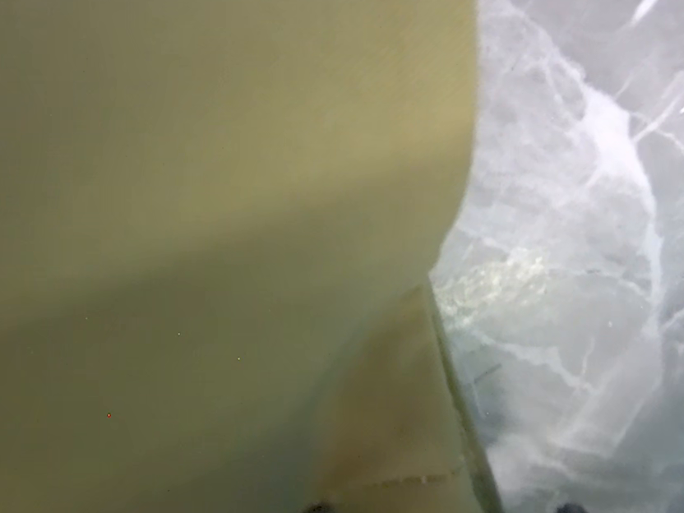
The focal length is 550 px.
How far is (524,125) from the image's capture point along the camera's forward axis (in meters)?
0.100

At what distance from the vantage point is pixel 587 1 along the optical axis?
9.8cm

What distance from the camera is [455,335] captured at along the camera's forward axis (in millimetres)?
106

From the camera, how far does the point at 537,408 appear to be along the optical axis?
0.365 ft

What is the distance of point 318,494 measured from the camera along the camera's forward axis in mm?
104

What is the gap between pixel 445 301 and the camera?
0.104 metres

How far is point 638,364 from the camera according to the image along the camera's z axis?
114mm

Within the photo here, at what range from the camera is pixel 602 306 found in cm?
11.0
